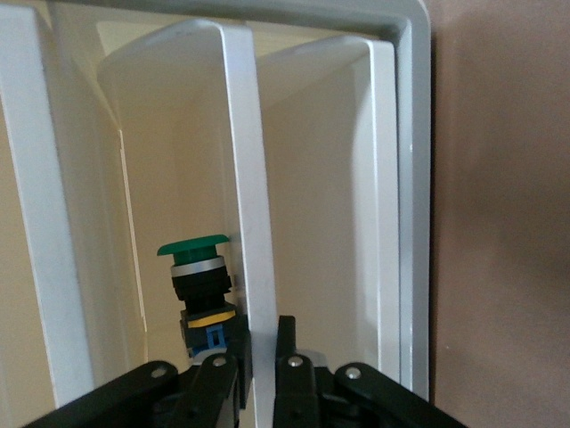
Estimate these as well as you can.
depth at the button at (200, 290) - 7in
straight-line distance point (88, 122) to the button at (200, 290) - 4in
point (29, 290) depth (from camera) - 9in
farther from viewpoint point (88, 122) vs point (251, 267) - Point (88, 122)
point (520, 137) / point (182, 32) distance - 5in
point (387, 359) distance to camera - 7in
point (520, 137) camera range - 5in
